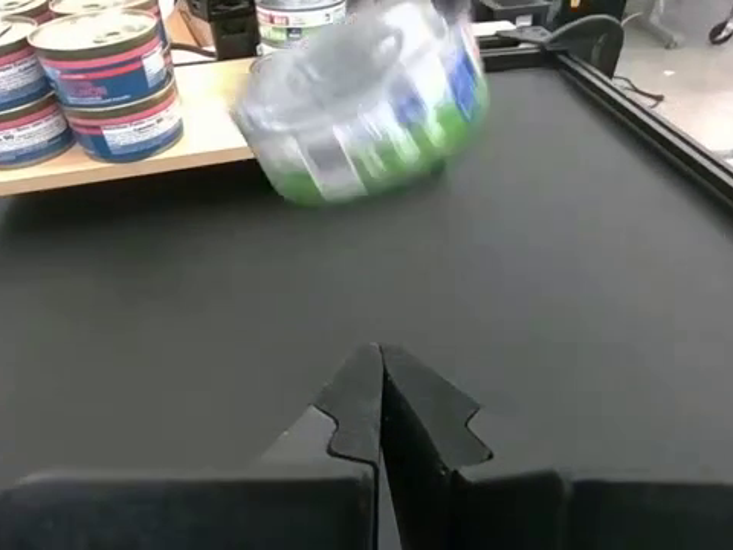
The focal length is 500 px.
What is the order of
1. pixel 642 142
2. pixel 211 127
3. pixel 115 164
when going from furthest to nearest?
pixel 642 142, pixel 211 127, pixel 115 164

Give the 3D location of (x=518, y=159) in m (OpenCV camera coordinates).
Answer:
(0.133, -0.101, 0.448)

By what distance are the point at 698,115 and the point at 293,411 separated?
2828 mm

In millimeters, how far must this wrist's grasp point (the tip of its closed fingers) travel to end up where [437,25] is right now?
106

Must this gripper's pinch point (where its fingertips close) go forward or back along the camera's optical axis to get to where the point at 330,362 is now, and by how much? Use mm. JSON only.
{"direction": "forward", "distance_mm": 175}

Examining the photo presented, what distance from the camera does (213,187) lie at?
1.386 feet

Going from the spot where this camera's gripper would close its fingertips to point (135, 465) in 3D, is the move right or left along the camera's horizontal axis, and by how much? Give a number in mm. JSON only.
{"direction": "left", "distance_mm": 118}

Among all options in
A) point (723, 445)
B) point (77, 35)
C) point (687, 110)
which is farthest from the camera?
point (687, 110)

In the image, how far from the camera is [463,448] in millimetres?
63

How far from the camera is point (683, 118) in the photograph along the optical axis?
7.949 ft

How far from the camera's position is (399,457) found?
0.084m

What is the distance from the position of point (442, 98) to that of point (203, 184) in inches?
12.82

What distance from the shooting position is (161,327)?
305 mm

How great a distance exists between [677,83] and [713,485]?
10.771 ft

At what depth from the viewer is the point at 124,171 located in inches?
14.33

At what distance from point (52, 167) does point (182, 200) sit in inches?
3.85

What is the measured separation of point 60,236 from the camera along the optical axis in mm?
374

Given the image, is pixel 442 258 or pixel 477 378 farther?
pixel 442 258

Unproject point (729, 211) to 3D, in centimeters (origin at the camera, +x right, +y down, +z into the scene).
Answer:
(26.6, -4.7, 38.2)

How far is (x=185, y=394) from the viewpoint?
0.880ft

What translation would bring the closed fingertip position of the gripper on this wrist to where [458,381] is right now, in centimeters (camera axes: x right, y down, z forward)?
(4.7, 3.9, 16.7)

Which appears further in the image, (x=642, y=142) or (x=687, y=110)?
(x=687, y=110)

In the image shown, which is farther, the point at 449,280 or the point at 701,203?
the point at 701,203

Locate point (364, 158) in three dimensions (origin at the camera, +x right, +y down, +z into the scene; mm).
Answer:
(-1, -34, 144)

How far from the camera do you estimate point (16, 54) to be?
0.315 m

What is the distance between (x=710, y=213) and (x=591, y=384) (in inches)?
8.03

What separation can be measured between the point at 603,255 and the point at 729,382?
109mm
